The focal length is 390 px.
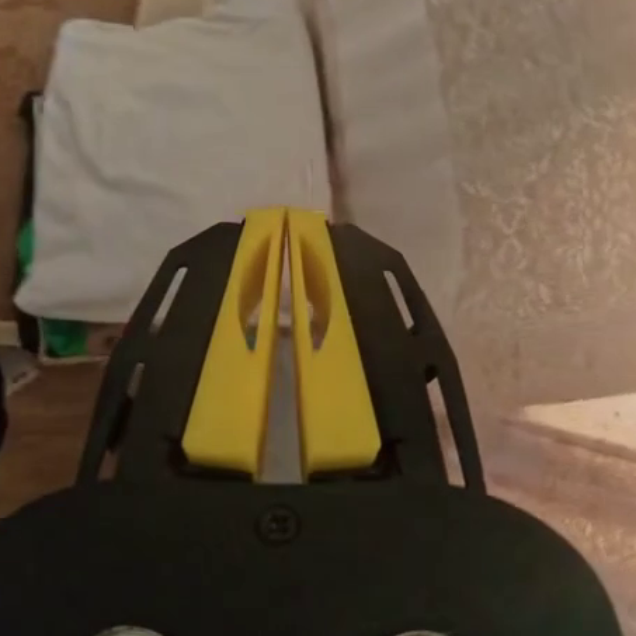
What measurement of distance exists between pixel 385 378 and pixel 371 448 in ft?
0.05

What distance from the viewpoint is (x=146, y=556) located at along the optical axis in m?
0.05

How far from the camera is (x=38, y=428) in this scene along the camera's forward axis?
38.92 inches

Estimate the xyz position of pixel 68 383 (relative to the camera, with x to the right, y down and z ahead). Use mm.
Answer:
(-699, 221, 995)

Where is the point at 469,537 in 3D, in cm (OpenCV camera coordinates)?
(2.3, 3.3, 5.3)

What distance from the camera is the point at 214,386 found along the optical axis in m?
0.07

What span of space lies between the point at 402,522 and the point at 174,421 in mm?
41

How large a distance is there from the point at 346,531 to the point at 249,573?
0.047ft

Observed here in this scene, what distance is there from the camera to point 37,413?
3.217 ft

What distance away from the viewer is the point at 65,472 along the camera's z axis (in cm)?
102.4

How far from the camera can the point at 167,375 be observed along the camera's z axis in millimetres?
73

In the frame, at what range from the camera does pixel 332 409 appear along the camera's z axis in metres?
0.07

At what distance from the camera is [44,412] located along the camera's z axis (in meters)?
0.99

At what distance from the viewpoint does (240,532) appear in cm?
5.2

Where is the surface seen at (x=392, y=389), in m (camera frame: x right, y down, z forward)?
(0.014, 0.014, 0.077)
